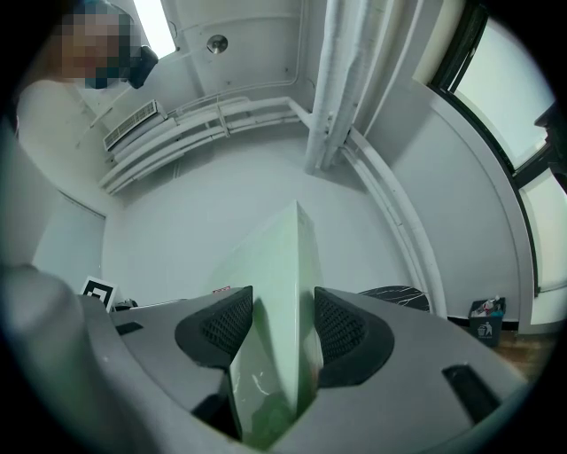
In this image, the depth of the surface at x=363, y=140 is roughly 865 mm.
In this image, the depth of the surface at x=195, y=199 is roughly 1290 mm.
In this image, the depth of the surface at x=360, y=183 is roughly 1338 mm.
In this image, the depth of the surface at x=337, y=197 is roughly 1283 mm.
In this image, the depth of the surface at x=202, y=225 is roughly 1193 mm.
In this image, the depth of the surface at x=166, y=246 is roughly 1124 mm.
